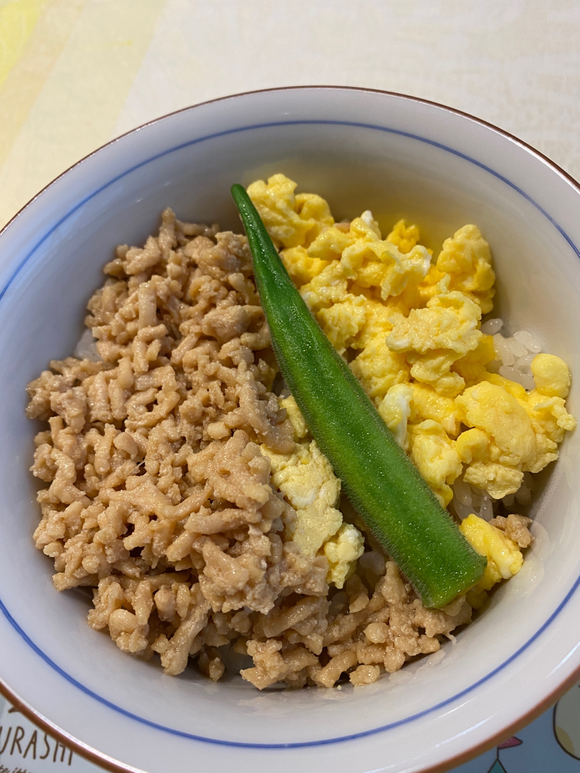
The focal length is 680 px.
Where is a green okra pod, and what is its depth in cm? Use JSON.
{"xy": [358, 435], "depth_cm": 12.7}
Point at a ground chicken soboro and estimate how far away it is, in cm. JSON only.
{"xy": [208, 484], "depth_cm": 11.9}
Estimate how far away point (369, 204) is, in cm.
15.0
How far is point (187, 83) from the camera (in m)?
0.187
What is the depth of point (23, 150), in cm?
18.8
